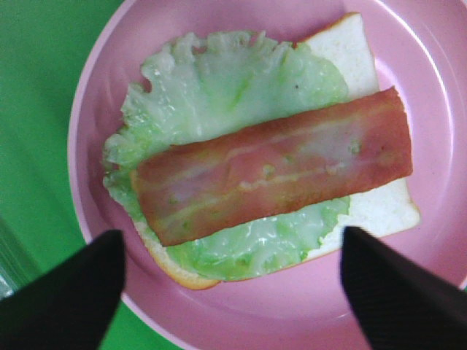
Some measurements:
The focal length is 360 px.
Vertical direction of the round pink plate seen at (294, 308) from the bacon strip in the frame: down
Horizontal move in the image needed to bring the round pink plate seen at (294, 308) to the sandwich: left.
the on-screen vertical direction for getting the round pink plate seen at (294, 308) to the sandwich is up
